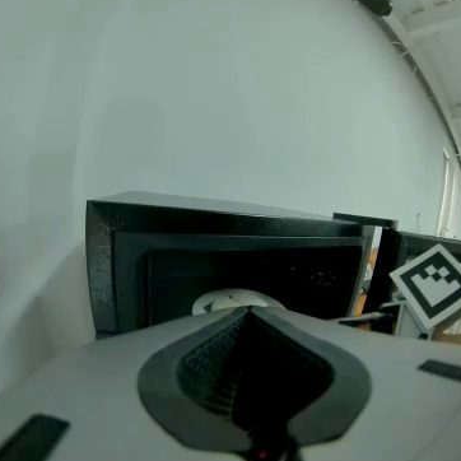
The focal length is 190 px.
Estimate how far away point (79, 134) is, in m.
0.422
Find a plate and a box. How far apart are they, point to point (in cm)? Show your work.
Plate: at (232, 301), depth: about 29.3 cm
Box: at (223, 260), depth: about 51.2 cm
Gap across the image: about 4.6 cm
Depth gap = 51.2 - 29.3 = 21.9 cm
Straight-line distance = sqrt(gap across the image^2 + depth gap^2) = sqrt(4.6^2 + 21.9^2) = 22.4 cm
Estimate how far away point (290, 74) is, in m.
0.738
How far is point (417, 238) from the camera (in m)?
0.234
